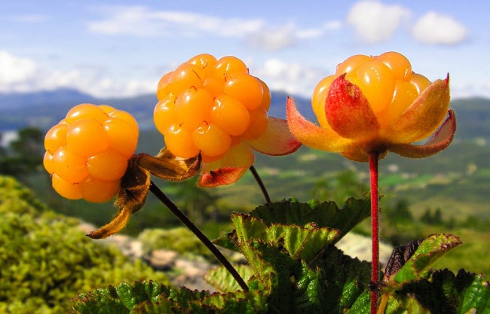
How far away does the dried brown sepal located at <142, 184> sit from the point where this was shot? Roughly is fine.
approximately 124 millimeters
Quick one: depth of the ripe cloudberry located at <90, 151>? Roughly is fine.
approximately 124 millimeters
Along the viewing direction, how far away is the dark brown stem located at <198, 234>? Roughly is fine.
approximately 122 millimeters
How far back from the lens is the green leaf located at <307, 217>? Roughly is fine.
approximately 138 millimeters
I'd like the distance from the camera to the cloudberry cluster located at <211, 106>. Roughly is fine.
approximately 126 millimeters
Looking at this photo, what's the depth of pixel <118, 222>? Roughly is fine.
approximately 126 millimeters
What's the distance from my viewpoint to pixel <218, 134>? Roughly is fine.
approximately 126 millimeters
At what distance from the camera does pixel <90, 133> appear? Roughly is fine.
approximately 123 millimeters
